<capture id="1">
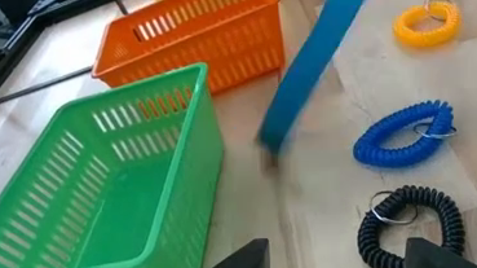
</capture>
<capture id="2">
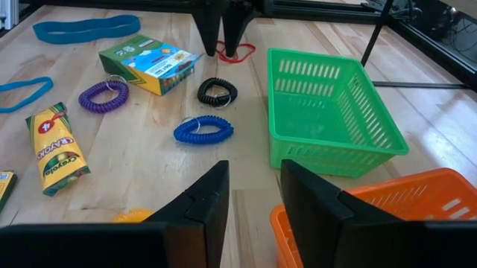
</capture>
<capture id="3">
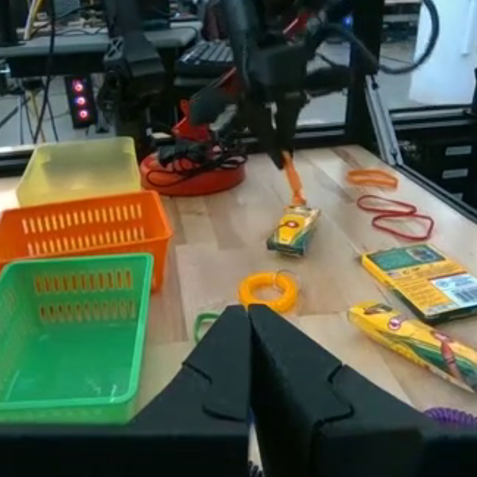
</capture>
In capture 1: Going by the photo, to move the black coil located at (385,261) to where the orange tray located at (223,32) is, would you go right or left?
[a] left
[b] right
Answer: a
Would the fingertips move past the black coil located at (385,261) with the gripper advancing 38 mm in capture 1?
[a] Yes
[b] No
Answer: b
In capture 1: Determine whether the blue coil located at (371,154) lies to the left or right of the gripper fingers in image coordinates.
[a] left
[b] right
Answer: b
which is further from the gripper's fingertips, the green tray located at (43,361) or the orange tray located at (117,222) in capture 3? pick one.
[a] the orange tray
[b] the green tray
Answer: a
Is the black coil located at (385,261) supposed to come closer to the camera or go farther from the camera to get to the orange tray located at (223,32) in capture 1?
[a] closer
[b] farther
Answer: b
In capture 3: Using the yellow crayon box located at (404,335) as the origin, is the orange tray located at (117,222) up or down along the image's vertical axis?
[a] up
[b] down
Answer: a
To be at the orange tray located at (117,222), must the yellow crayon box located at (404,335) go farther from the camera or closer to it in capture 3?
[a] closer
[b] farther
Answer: b
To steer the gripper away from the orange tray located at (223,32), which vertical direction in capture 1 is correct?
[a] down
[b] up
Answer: a
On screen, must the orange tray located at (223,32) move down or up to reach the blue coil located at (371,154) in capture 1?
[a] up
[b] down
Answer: b
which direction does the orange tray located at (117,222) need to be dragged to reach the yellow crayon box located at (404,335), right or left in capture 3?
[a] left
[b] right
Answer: b
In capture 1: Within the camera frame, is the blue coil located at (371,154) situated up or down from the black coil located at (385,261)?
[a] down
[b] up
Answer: b
